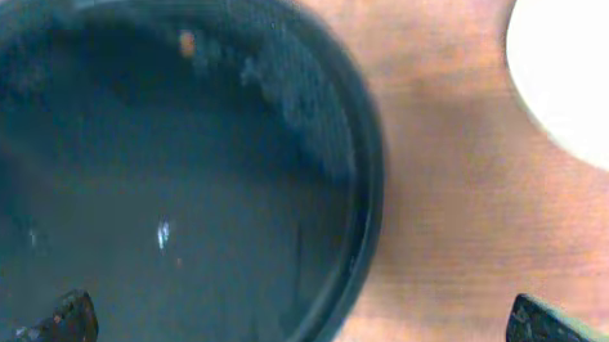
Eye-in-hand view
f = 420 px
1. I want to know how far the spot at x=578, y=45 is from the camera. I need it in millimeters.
330mm
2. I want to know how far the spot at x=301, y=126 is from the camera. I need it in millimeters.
304mm
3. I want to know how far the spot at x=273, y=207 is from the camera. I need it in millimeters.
284mm
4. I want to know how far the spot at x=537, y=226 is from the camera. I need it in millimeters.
286mm
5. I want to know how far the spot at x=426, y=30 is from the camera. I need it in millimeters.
339mm
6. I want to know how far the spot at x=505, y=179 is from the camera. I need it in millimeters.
297mm
